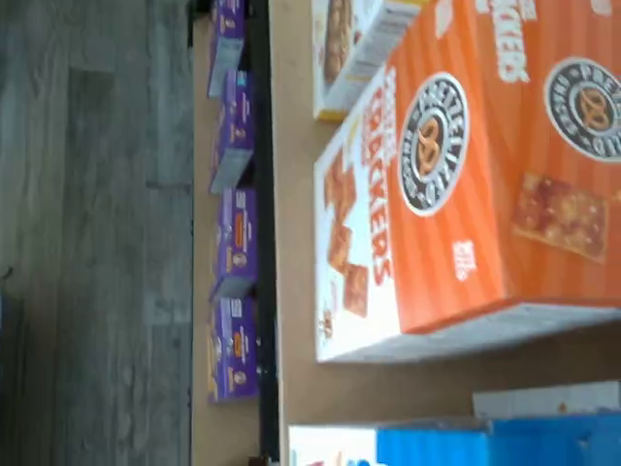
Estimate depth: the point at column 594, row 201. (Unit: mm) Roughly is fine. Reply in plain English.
It's about 197 mm away.
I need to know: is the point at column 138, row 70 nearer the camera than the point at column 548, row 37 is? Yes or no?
No.
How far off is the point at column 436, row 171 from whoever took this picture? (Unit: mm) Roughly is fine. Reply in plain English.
About 227 mm from the camera.
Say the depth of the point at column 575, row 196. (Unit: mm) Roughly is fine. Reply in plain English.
I'd say 196 mm.
